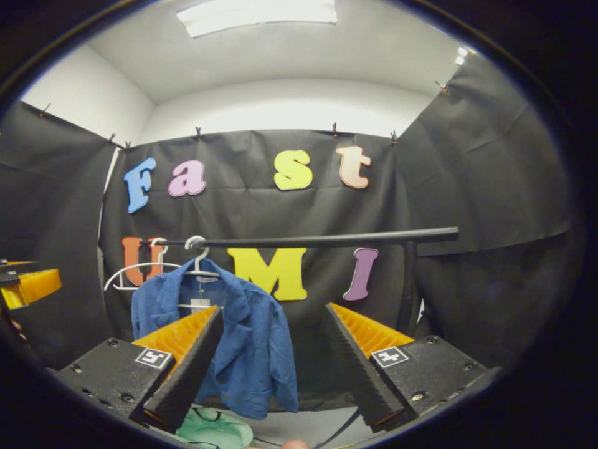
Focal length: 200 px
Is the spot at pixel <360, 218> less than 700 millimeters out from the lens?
no
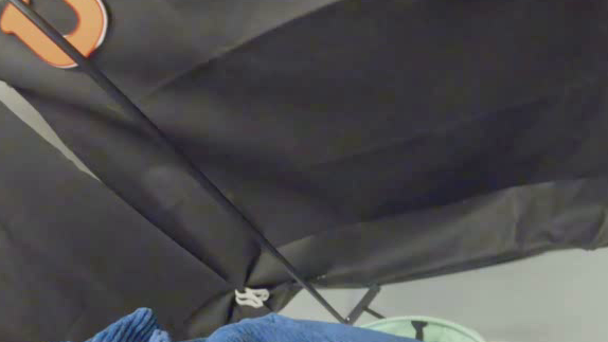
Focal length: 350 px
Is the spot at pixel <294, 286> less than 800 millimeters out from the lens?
no
